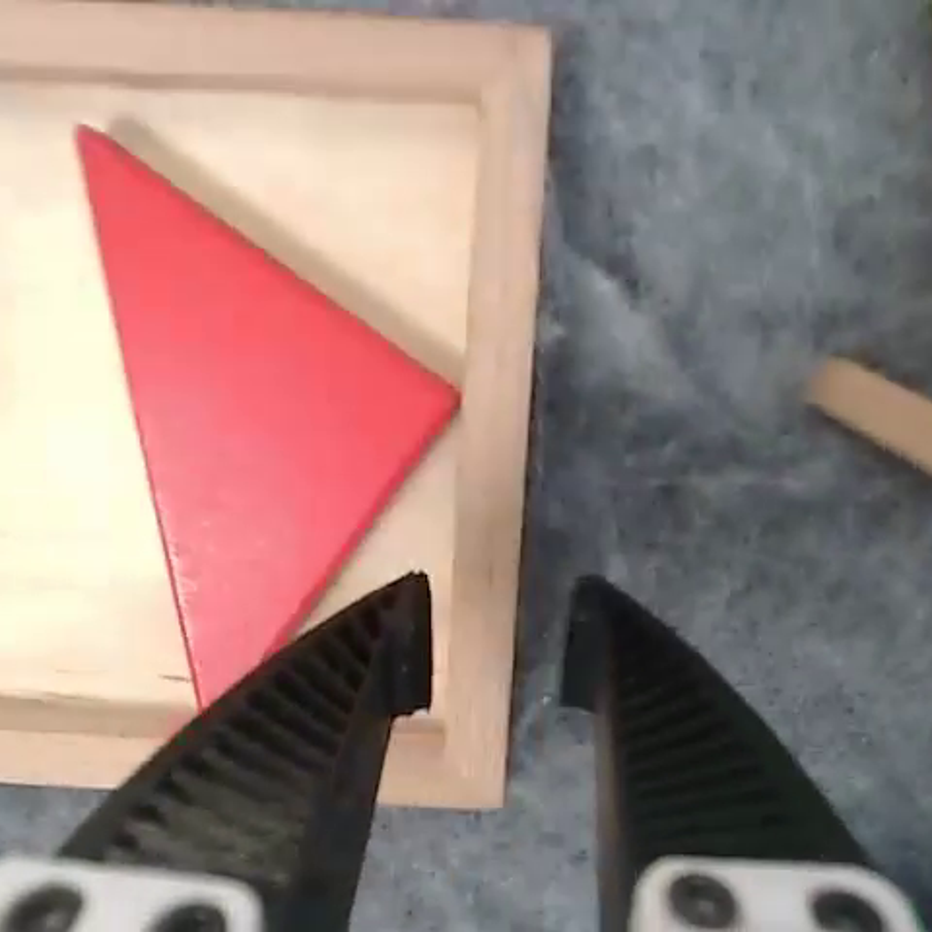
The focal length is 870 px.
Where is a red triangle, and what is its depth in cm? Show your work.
Location: (284, 418)
Opposite edges: (137, 417), (406, 357)
Apparent size = √((406 - 137)² + (417 - 357)²) = 276 px
Real size ≈ 4.4 cm
Depth = focal length · real size / apparent size = 870 · 4.4 / 276 = 13.9 cm
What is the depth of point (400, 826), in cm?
15.7
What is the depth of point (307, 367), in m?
0.14
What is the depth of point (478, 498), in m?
0.14
